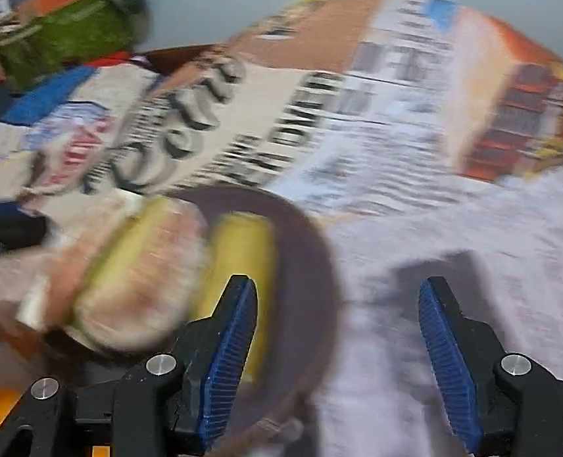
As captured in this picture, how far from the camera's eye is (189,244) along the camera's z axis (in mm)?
240

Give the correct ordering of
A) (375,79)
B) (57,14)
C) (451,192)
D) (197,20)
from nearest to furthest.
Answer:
(451,192), (375,79), (57,14), (197,20)

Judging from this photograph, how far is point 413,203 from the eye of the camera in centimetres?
28.7

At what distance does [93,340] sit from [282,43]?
0.445 metres

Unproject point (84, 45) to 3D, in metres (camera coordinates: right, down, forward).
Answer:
(-0.798, -0.686, 1.348)

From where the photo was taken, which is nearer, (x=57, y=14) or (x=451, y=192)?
(x=451, y=192)

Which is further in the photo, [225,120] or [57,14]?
[57,14]

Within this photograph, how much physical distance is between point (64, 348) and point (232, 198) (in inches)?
6.14

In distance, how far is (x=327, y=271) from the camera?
0.227 meters

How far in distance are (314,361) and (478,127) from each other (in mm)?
281

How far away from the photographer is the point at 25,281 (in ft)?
0.904

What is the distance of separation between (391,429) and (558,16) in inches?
57.55

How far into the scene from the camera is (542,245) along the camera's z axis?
22.8cm

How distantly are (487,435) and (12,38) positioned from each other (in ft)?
5.916

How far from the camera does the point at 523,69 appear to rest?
410 mm

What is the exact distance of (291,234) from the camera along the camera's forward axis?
0.252 meters

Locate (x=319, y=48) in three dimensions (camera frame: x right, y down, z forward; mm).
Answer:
(45, -230, 484)

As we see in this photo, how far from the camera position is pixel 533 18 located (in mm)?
1055

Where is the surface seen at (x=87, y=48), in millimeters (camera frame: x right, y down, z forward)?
(-790, -675, 1364)

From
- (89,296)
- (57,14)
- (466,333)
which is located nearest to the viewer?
(466,333)

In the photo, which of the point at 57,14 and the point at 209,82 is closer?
the point at 209,82

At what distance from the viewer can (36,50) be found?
1266 millimetres

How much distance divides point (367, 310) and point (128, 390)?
0.169 metres
